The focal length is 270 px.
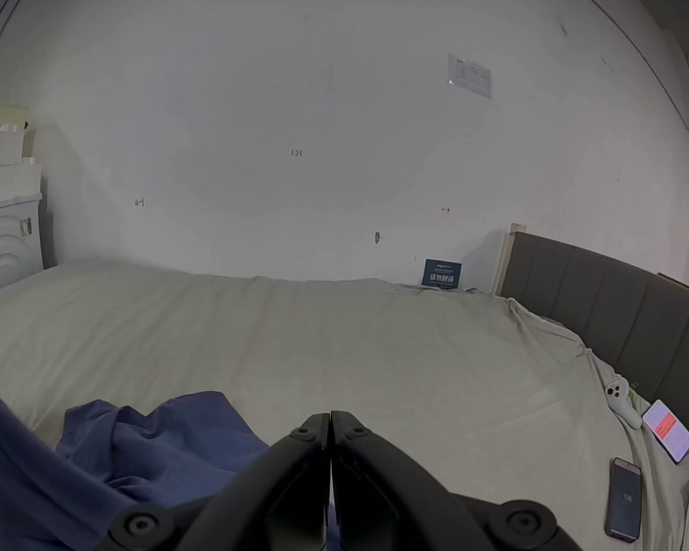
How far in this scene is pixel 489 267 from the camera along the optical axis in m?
1.121

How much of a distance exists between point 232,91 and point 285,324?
0.884 meters

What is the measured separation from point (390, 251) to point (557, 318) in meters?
0.666

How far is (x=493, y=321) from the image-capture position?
28.19 inches

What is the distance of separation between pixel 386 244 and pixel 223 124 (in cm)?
77.8

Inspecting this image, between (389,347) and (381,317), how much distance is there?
5.97 inches

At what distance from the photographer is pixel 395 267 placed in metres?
1.066

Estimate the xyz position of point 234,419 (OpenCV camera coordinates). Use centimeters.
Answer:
(-13.7, 17.7, 28.1)

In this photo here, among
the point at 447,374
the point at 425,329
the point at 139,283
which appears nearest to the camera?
the point at 447,374

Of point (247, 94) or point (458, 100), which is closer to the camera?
point (247, 94)

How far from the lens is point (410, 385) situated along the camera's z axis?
419 mm

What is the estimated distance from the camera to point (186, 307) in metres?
0.586

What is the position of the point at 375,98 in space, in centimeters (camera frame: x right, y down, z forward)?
(12.2, -67.8, 88.1)

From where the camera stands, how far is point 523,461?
0.256m

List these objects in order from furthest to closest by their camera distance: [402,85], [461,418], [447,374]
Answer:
[402,85]
[447,374]
[461,418]

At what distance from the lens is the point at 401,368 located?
18.37 inches

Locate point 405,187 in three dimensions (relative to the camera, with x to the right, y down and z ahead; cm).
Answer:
(23.5, -34.3, 98.7)

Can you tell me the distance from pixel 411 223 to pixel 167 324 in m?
0.893

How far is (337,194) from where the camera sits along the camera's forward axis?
0.964 meters

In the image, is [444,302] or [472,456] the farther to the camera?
[444,302]

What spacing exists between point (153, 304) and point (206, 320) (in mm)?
183

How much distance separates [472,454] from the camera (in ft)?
0.909

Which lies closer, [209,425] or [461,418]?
[209,425]
